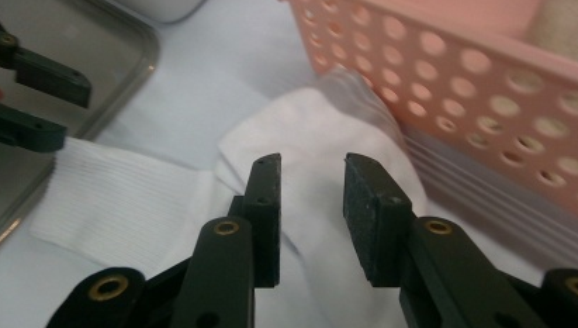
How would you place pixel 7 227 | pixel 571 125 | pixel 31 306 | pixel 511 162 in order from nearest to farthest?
pixel 571 125, pixel 511 162, pixel 31 306, pixel 7 227

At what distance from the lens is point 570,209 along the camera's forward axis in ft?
0.432

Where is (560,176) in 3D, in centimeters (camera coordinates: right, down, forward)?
(10.5, 0.5, 11.8)

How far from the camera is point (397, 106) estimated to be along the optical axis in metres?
0.156

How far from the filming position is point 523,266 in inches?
5.25

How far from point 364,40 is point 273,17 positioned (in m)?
0.117

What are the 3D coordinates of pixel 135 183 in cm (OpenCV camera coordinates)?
(-9.9, 1.3, 19.7)

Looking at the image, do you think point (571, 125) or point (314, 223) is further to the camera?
point (314, 223)

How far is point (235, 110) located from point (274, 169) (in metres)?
0.115

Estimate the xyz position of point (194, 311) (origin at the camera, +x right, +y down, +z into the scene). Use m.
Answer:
(-0.015, 0.024, 0.049)

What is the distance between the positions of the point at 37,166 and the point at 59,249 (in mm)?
70

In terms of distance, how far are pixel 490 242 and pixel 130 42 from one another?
28.0cm

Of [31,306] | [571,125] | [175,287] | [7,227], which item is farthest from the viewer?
[7,227]

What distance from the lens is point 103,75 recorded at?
0.788ft

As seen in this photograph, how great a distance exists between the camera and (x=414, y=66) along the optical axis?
121 mm

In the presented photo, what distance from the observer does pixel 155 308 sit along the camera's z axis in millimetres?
62

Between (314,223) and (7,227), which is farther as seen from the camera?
(7,227)

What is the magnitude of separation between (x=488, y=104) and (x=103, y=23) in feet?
0.977

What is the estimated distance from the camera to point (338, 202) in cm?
15.6

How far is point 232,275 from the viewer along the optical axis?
0.057 metres

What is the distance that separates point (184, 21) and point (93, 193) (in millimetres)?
147

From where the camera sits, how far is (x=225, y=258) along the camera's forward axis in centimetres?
6.1

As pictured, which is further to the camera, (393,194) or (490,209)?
(490,209)
